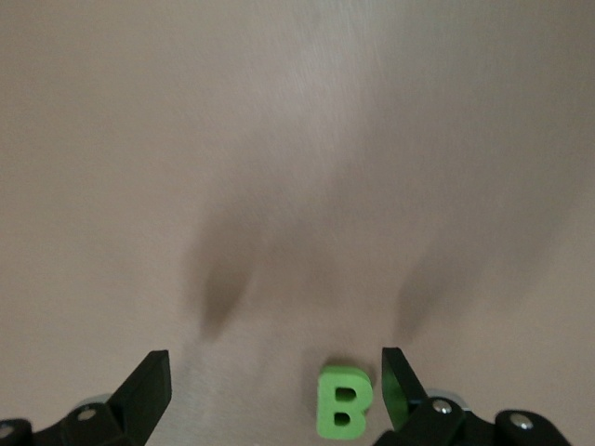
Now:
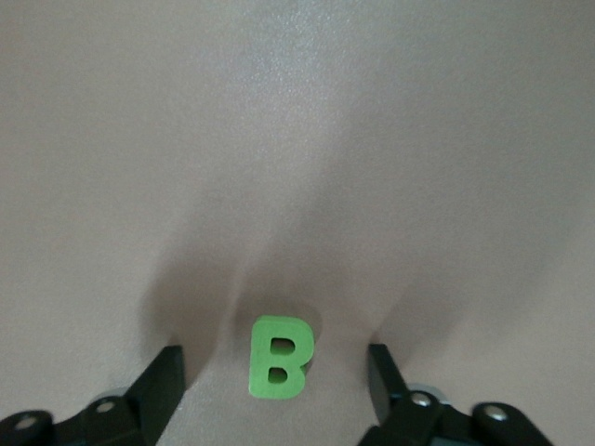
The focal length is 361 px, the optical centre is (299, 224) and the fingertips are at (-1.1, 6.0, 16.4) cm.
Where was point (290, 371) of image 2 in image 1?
[352, 415]
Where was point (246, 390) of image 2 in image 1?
[315, 431]
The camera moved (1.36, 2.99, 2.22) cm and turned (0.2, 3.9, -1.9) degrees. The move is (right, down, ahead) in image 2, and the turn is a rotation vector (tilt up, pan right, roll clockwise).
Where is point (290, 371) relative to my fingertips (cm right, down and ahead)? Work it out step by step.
In image 1: (352, 415)
Lens distortion: small
Without the rotation = (352, 415) rotated by (-0.2, -3.9, 1.9) degrees = (321, 417)
Parallax in y = 417 - 371 = 46 px
Pixels from centre = 417 - 224 = 193 px
Depth = (focal length · move down - pixels from centre · move ahead) / parallax = (361 · 2.99 - 193 · 2.22) / 46 = (1079.39 - 428.46) / 46 = 650.93 / 46 = 14.2 cm
Right of the camera = (x - centre x) · depth / focal length = (290 - 299) · 14.2 / 361 = -0.4 cm
Down from the camera = (y - centre y) · depth / focal length = (371 - 224) · 14.2 / 361 = 5.8 cm
Offset = (right, down, depth) - fingertips = (-0.4, 5.8, 14.2) - (-1.1, 6.0, 16.4) = (0.7, -0.2, -2.2) cm
Between the fingers? yes
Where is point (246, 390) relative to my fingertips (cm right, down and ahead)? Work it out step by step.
In image 1: (315, 431)
Lens distortion: small
Without the rotation = (315, 431) rotated by (-0.2, -3.9, 1.9) degrees = (284, 433)
Parallax in y = 433 - 390 = 43 px
Pixels from centre = 433 - 224 = 209 px
Depth = (focal length · move down - pixels from centre · move ahead) / parallax = (361 · 2.99 - 209 · 2.22) / 43 = (1079.39 - 463.98) / 43 = 615.41 / 43 = 14.3 cm
Right of the camera = (x - centre x) · depth / focal length = (246 - 299) · 14.3 / 361 = -2.1 cm
Down from the camera = (y - centre y) · depth / focal length = (390 - 224) · 14.3 / 361 = 6.6 cm
Offset = (right, down, depth) - fingertips = (-2.1, 6.6, 14.3) - (-1.1, 6.0, 16.4) = (-1.0, 0.6, -2.1) cm
Between the fingers? yes
